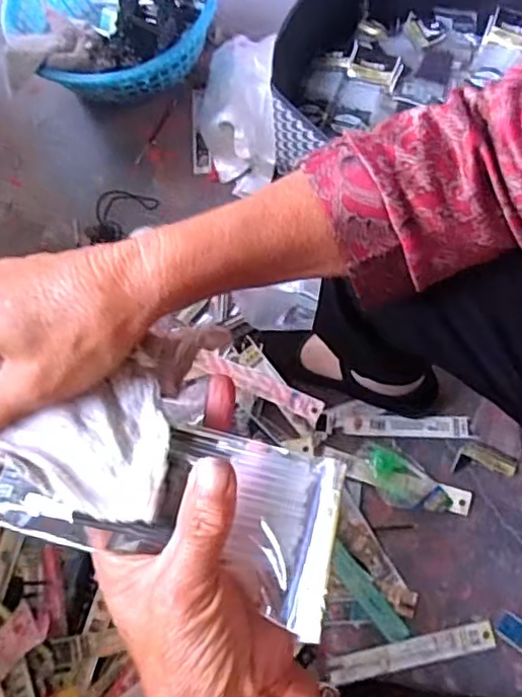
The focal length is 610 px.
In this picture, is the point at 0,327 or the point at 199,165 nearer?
the point at 0,327

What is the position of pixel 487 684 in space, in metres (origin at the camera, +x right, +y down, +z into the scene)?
(0.239, 0.346, 0.657)

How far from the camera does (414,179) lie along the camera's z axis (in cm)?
27.2

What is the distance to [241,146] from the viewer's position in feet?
2.91

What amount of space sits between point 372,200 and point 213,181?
2.228 ft

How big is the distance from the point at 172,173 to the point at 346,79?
0.30 meters

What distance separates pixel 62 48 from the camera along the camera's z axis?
34.89 inches

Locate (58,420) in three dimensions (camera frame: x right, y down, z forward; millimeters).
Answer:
(-87, 30, 280)

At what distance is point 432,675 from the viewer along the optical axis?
668mm

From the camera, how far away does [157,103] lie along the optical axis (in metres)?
0.99

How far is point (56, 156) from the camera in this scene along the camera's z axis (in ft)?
3.16

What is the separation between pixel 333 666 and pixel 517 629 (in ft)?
0.66

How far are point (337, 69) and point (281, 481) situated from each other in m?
0.72

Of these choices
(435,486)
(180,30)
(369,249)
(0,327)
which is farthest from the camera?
(180,30)

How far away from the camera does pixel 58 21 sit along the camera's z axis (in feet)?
3.01

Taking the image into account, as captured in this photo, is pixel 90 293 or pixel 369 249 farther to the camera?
pixel 369 249

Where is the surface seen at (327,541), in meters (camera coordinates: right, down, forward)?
(0.029, 0.078, 0.259)

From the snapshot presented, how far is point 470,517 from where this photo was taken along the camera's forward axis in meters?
0.71

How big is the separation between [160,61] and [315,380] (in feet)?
1.69

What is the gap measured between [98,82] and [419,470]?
706mm

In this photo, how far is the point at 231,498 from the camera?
246 millimetres

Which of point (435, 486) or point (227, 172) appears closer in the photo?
point (435, 486)

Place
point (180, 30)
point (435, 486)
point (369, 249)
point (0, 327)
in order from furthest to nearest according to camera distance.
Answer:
point (180, 30) → point (435, 486) → point (369, 249) → point (0, 327)
